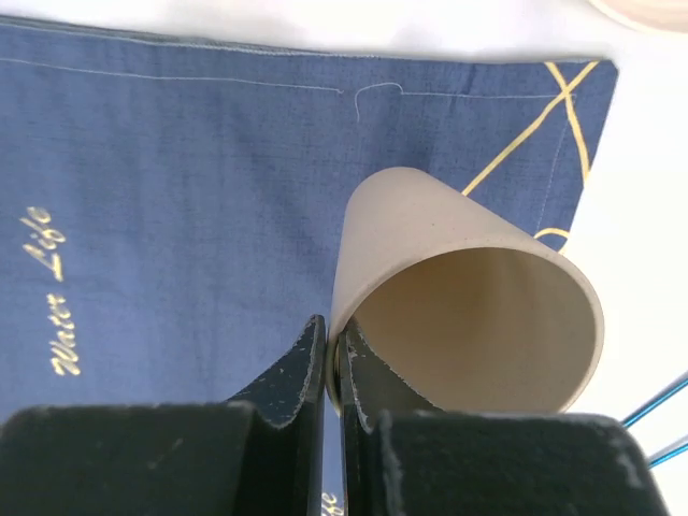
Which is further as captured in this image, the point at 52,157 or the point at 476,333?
the point at 52,157

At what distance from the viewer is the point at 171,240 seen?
0.30 metres

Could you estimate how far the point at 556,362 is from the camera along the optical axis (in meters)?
0.15

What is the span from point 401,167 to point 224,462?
0.839 feet

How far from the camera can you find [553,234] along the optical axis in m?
0.28

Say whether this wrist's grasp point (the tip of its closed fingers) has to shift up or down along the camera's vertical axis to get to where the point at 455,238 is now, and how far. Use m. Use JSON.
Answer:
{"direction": "up", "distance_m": 0.027}

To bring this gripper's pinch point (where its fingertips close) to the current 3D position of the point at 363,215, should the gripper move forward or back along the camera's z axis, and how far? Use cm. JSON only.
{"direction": "forward", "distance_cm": 5.1}

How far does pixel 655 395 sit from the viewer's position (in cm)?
32.8

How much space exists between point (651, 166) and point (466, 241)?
22.2 centimetres

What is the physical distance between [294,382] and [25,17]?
0.30 m

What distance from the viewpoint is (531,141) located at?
0.837 feet

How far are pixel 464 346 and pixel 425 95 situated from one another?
15.0 centimetres

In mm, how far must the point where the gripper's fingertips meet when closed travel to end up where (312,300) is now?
166

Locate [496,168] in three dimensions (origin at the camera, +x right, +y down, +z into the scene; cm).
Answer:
(9.6, -5.9, 26.6)

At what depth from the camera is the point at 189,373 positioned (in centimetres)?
35.4

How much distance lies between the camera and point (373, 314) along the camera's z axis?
0.692 ft

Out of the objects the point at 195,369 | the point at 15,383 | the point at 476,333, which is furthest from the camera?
the point at 15,383

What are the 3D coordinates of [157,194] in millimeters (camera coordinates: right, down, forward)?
(-129, -47, 291)

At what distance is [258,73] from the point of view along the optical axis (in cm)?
25.1

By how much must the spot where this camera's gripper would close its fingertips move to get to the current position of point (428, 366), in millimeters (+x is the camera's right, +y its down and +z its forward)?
(41, 26, 38)

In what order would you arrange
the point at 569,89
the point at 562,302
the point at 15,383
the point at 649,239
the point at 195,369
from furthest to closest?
the point at 15,383
the point at 195,369
the point at 649,239
the point at 569,89
the point at 562,302

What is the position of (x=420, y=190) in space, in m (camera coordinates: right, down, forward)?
(0.037, -0.034, 0.200)

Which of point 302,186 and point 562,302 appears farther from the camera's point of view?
point 302,186

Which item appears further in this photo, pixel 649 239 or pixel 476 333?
pixel 649 239

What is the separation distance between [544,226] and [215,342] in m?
0.26

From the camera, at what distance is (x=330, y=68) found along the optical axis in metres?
0.25
